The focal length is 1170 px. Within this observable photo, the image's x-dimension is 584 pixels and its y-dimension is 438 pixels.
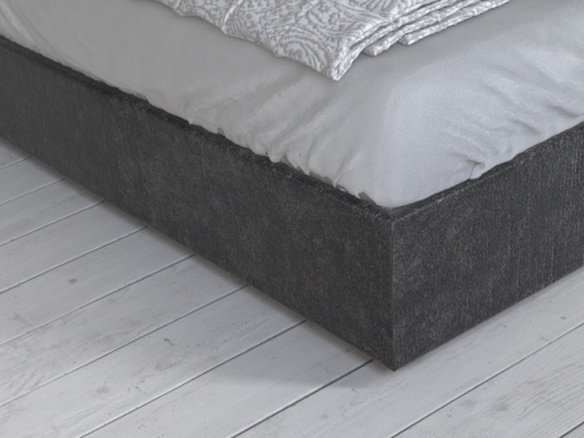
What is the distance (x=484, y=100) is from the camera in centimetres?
185

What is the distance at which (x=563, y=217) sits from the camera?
2.09 m

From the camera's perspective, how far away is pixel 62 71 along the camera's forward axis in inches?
97.9

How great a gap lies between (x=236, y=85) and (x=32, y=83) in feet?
2.67

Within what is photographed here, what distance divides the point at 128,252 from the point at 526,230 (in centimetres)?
83

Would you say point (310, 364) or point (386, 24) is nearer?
point (386, 24)

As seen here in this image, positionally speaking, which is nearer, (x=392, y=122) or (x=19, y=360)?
(x=392, y=122)

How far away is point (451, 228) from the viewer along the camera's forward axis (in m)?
1.91

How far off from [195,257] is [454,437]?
75 centimetres

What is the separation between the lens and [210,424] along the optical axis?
1907 mm

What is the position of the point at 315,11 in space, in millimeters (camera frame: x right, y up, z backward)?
(35, 325, -1888)

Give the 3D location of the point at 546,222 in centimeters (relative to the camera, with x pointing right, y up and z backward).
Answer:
(43, -1, -207)

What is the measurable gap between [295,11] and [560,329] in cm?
72

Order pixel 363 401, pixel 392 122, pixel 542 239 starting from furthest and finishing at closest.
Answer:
1. pixel 542 239
2. pixel 363 401
3. pixel 392 122

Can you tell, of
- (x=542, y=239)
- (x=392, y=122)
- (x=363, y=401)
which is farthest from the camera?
(x=542, y=239)

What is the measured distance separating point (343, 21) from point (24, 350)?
84 centimetres

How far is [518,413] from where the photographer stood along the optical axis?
189 cm

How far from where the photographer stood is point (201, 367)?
6.71 ft

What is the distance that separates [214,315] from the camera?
219 centimetres

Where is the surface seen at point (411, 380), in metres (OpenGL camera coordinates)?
(0.20, -0.27, -1.98)

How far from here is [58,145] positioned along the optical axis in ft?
8.65

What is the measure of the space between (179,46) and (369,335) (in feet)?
1.99

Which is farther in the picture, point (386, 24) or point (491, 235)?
point (491, 235)
